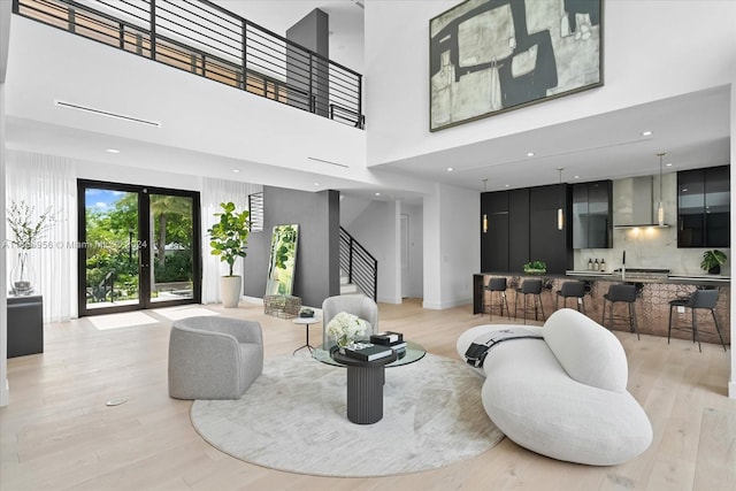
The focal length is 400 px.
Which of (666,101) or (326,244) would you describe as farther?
(326,244)

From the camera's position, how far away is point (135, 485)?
7.92 feet

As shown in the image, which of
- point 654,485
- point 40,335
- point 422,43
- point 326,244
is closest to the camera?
point 654,485

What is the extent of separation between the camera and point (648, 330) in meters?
6.48

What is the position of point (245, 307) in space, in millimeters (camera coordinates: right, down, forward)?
(-2893, 1467, 9438)

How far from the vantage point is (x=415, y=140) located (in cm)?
660

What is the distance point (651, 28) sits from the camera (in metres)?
4.21

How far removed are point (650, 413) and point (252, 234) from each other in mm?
8910

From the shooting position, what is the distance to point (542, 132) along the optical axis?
5281mm

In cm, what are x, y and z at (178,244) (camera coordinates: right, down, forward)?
(-455, -3, 961)

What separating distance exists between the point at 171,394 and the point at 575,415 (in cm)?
343

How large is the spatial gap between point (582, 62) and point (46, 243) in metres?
9.02

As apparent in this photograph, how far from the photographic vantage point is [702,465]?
2627 mm

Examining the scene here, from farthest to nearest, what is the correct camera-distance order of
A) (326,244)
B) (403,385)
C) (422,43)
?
(326,244)
(422,43)
(403,385)

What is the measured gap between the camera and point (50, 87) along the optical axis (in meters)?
3.95

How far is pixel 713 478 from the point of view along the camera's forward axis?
248cm

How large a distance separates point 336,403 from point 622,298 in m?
5.01

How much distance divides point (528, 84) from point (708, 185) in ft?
15.7

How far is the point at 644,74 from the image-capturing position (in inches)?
167

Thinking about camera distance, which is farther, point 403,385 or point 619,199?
point 619,199

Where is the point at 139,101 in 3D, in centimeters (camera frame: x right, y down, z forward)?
(-259, -163, 453)

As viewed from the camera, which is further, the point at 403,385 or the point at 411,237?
the point at 411,237

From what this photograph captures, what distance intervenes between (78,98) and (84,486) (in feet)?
12.0
